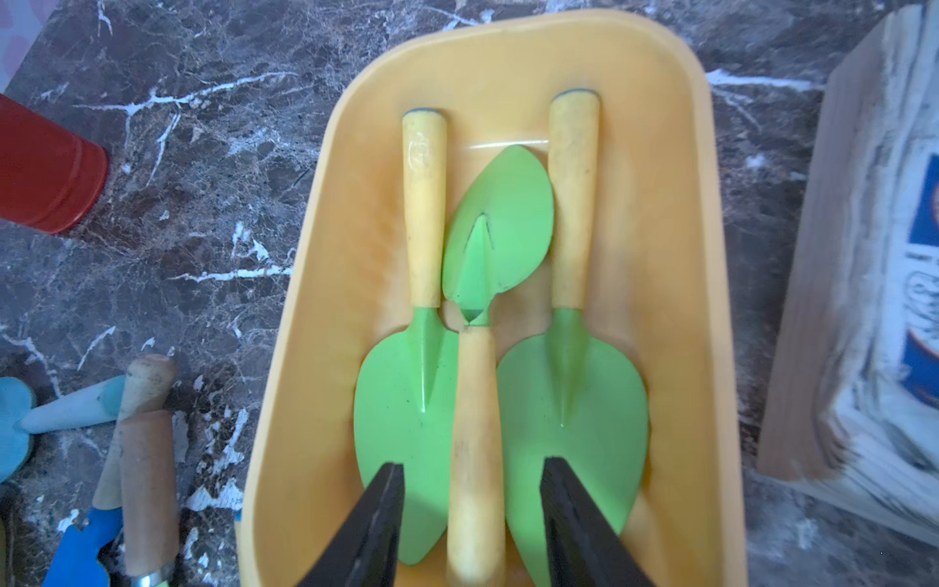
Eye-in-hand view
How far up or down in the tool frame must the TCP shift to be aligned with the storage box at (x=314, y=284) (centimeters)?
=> up: 2.4 cm
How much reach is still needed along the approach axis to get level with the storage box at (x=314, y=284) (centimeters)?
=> 7.4 cm
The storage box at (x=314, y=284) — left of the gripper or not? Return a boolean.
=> true
